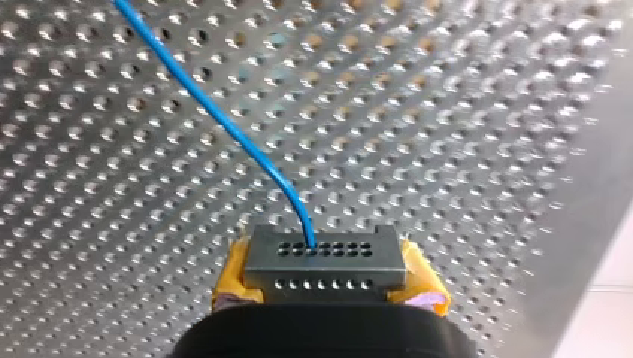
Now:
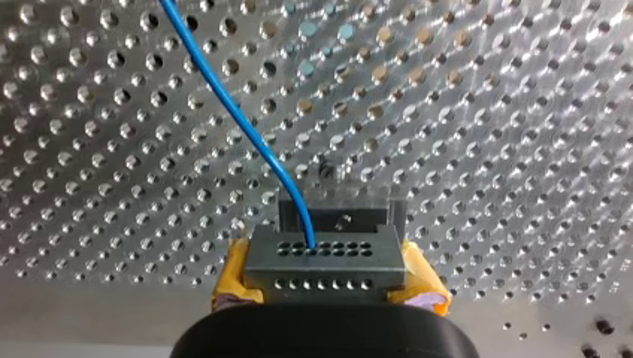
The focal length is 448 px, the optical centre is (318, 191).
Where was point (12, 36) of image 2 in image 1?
out of view
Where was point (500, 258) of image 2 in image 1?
hidden
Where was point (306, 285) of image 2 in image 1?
moved
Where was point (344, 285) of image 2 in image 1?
moved
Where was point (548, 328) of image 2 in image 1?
out of view
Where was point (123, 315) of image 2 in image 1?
out of view
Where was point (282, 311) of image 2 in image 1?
on the gripper
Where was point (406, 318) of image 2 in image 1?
on the gripper
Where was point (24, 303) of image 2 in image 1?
out of view
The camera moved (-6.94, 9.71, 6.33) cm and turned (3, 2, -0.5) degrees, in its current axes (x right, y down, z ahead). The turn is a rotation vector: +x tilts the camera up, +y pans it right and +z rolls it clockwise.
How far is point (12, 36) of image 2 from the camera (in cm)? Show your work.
In image 1: out of view, so can't triangulate
Estimated depth ≈ 23.5 cm
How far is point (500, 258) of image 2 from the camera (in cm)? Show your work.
In image 1: hidden, so can't triangulate
Estimated depth ≈ 31.0 cm
